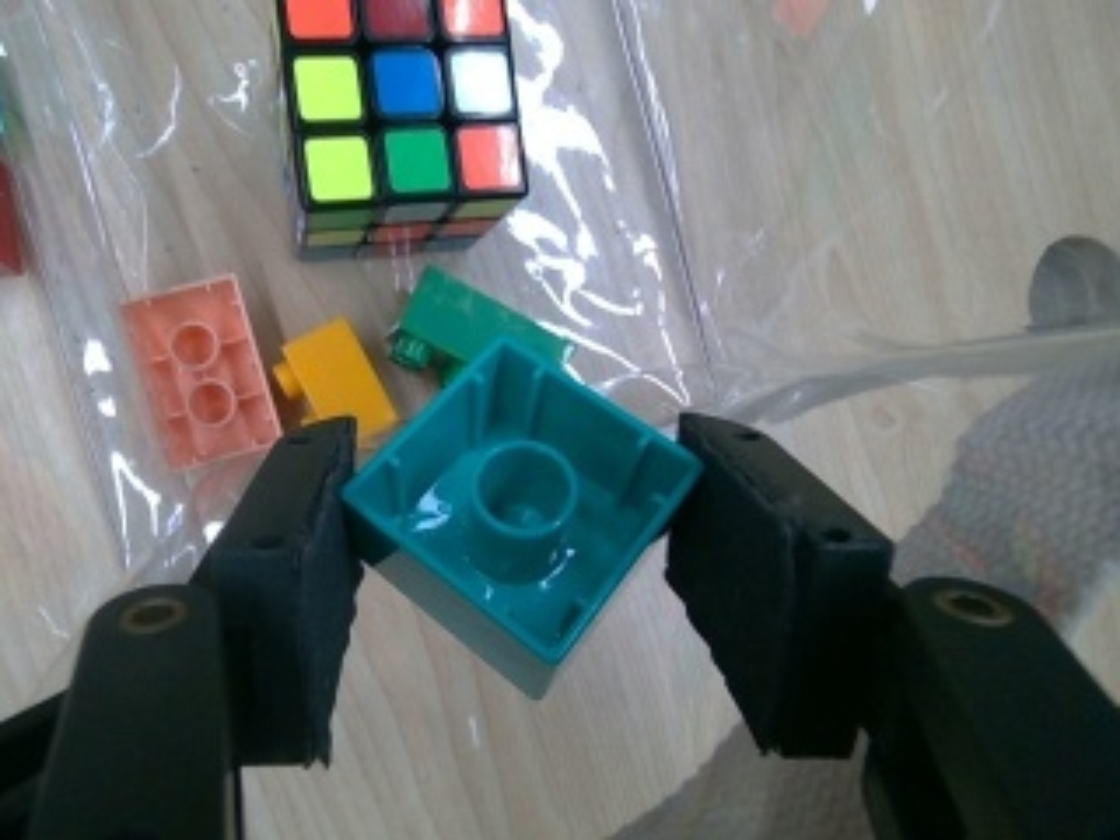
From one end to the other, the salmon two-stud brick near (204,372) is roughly 46 millimeters.
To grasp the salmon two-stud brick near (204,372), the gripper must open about 31 millimeters.
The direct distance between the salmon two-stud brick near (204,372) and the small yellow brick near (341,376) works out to 37 millimeters.
